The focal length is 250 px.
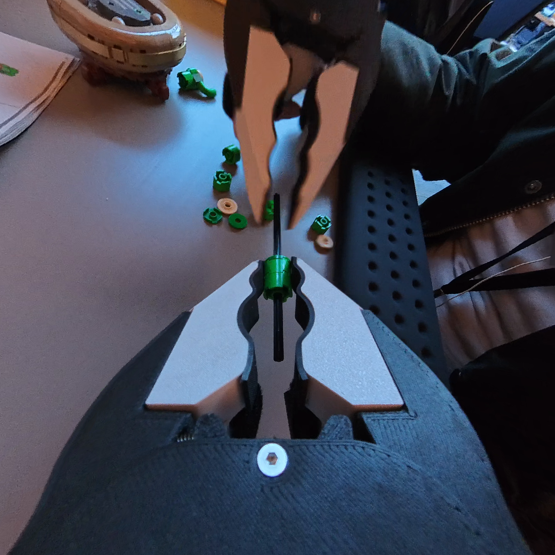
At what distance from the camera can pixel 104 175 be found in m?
0.201

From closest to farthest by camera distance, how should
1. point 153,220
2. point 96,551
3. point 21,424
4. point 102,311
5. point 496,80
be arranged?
1. point 96,551
2. point 21,424
3. point 102,311
4. point 153,220
5. point 496,80

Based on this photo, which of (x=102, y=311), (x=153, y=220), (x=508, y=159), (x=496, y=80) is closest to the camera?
(x=102, y=311)

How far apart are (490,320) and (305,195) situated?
0.240 m

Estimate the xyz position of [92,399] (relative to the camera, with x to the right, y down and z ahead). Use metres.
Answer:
(-0.099, 0.065, 0.134)

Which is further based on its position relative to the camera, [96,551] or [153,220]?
[153,220]

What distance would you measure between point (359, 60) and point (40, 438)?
270mm

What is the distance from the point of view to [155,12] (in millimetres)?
244

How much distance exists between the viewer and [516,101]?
270 mm

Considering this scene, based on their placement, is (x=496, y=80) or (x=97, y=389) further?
(x=496, y=80)

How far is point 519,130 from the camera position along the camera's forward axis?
26.5 cm

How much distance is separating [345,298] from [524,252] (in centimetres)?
25.1

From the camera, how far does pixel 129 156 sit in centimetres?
21.8

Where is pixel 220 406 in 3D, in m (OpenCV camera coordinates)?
(-0.015, 0.035, 0.067)

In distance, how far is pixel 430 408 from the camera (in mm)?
61

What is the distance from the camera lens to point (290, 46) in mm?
163

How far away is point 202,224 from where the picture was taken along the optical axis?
0.686 ft

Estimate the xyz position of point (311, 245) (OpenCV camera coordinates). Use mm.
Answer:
(32, -30, 236)

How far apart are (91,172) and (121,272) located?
3.62 inches

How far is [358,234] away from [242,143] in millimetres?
130

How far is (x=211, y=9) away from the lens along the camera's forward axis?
0.399m

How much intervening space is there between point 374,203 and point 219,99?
0.704 feet
